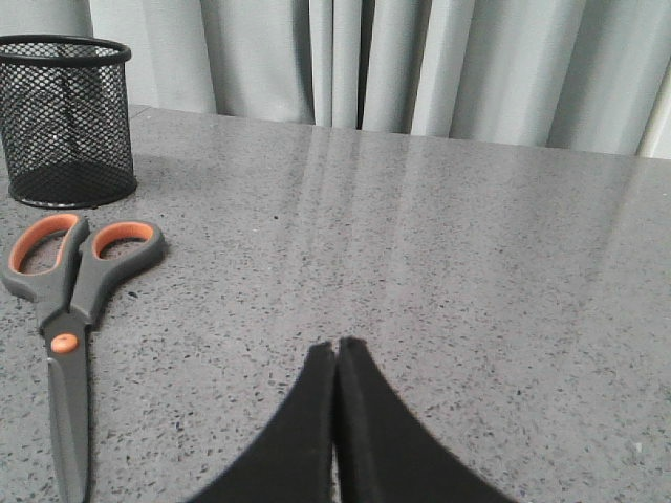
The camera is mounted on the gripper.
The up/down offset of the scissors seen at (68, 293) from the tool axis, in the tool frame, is 4 cm down.
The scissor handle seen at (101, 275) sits 18 cm from the gripper's fingertips.
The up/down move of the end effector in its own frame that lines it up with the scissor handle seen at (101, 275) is 4 cm down.
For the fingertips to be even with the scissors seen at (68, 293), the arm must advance 12 cm.
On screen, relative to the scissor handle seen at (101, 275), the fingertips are lower.
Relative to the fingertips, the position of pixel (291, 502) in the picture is lower.
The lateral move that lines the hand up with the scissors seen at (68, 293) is 13 cm to the left.
